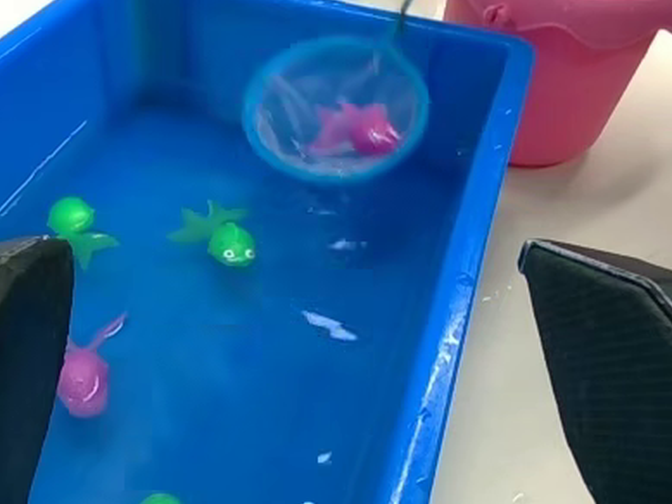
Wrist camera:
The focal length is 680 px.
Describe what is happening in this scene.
A blue tub of water holds small green and pink toy fish, and a round net is holding a pink one near the far end. A pink bucket stands on the pale surface beside the tub. Dark gripper fingers show at the left and right edges of the photo.
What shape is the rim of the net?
Round, like a hoop
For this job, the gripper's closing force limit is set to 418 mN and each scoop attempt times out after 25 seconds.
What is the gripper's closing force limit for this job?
The gripper's closing force limit is 418 mN.
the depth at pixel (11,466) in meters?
0.066 m
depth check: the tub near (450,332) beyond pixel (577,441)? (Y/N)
Y
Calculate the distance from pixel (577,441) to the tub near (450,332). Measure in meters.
0.081 m
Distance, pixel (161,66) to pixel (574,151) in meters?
0.207 m
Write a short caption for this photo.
Scooping toy fish with a net
